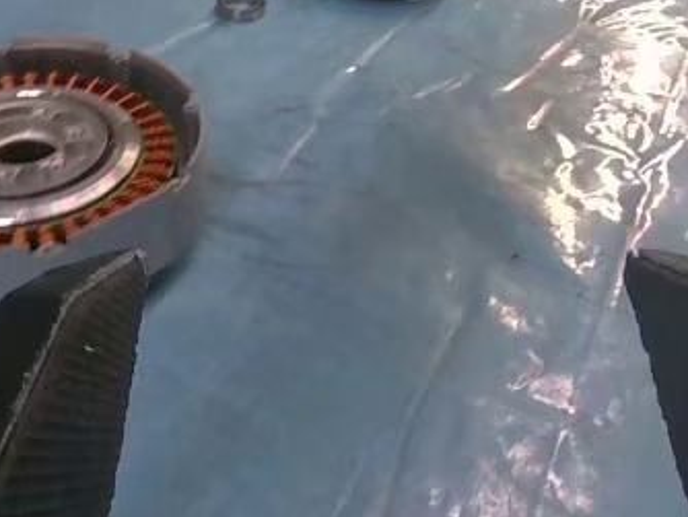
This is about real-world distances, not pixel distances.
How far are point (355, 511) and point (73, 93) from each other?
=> approx 13.2 cm
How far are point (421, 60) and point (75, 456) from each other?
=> approx 24.7 cm
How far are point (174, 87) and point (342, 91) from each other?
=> approx 8.1 cm
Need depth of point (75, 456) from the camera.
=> Around 8.0 cm.
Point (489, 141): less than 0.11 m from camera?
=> nope
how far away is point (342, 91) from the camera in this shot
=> It's 28.2 cm away.
